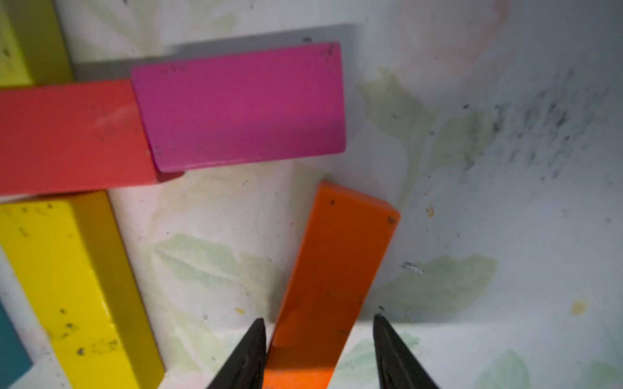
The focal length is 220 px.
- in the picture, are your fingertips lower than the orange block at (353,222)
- Yes.
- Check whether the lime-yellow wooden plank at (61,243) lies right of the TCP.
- No.
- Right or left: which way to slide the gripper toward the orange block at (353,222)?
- Right.
